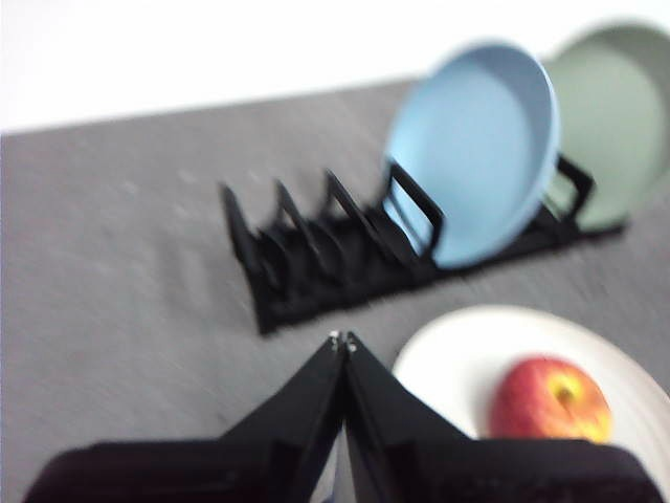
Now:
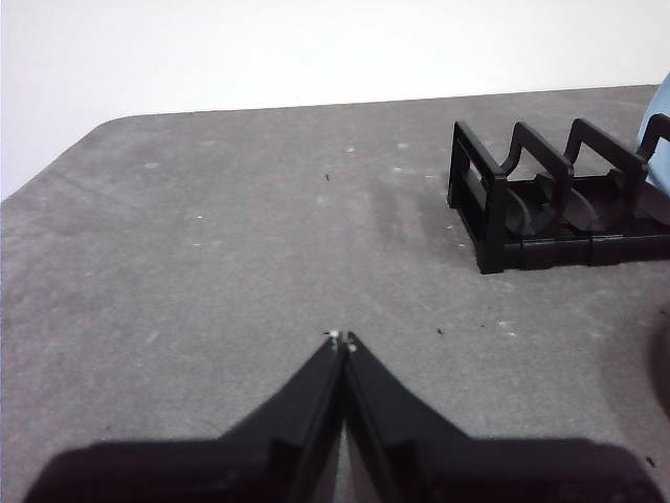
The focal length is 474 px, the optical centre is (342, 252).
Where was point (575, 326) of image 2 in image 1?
hidden
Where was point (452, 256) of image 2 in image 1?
[235, 322]
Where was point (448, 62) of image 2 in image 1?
[227, 68]
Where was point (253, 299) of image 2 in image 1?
[34, 419]
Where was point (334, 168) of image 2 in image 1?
[114, 217]
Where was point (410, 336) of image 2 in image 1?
[195, 429]
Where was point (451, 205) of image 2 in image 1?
[235, 258]
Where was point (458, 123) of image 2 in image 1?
[227, 186]
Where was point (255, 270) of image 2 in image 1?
[33, 380]
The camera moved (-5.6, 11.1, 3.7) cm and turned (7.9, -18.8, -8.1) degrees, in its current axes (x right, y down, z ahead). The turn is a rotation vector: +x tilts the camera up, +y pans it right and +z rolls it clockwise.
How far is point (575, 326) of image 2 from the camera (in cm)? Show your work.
In image 1: hidden, so can't triangulate
Depth ≈ 30.3 cm
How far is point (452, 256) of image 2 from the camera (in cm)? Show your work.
In image 1: (235, 322)
Lens distortion: small
Corrected for the turn = (235, 322) rotated by (-7.9, 18.8, 8.1) degrees = (378, 384)
Parallax in y = 384 - 256 = 128 px
Pixels from centre = 384 - 252 = 132 px
Depth = (focal length * move down - pixels from centre * move ahead) / parallax = (474 * 11.1 - 132 * 3.7) / 128 = (5261.4 - 488.4) / 128 = 4773 / 128 = 37.3 cm
